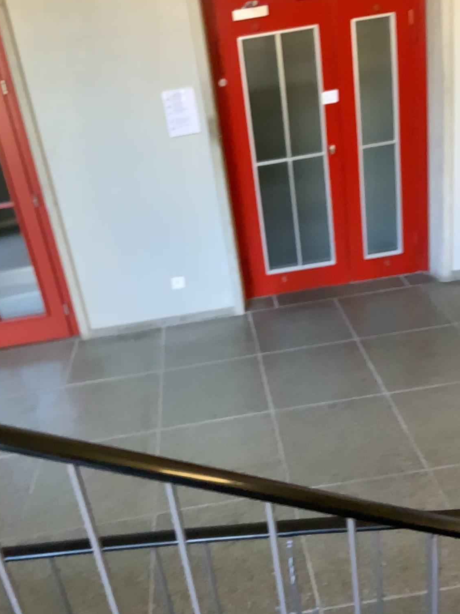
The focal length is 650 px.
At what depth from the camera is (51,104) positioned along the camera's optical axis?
4.34 metres

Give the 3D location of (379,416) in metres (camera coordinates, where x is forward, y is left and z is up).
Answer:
(3.62, -0.83, -0.61)

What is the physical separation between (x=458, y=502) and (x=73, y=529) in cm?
179

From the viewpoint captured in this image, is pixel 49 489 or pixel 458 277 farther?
pixel 458 277

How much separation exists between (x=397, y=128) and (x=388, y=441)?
2.43 metres

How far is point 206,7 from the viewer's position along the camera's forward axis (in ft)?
14.0

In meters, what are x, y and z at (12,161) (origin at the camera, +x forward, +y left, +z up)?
(4.53, 1.52, 1.01)

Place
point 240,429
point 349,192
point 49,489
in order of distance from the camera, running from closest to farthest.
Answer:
point 49,489, point 240,429, point 349,192

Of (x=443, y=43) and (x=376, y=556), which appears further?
(x=443, y=43)

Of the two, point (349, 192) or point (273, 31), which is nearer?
point (273, 31)

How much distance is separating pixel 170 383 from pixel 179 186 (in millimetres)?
1420

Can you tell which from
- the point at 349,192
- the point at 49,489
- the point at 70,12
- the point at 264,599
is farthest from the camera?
the point at 349,192

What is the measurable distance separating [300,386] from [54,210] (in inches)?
84.6

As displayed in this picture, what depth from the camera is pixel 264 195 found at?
4918mm

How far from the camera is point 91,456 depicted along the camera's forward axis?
3.57ft

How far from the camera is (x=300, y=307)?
196 inches

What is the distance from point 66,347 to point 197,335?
39.5 inches

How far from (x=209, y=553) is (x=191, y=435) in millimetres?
980

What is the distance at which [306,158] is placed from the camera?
4.83 meters

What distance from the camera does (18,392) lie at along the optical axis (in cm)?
438

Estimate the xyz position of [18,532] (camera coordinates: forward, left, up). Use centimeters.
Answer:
(311, 101, -107)

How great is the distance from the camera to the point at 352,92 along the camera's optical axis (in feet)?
15.3

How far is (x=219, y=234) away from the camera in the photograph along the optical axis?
4.84m
